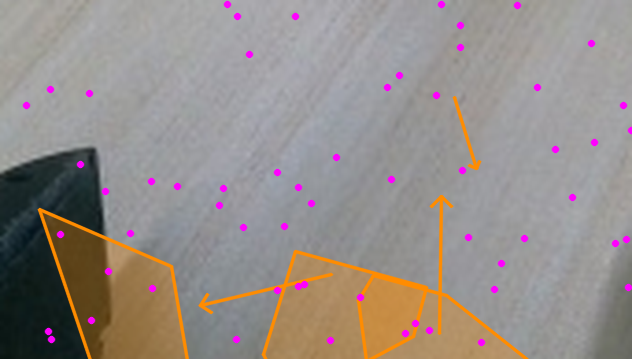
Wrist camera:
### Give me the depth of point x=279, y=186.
11.1 centimetres

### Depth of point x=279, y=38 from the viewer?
12.2 centimetres

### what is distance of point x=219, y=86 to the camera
11.8 centimetres

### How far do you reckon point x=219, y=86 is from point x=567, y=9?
5.5 centimetres

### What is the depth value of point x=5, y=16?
12.5 centimetres

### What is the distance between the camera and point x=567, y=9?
12.4 centimetres

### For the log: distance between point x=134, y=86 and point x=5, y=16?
2.5 centimetres

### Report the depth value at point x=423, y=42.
12.1 centimetres

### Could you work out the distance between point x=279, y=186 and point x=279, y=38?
2.5 centimetres

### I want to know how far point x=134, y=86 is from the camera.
11.9 centimetres

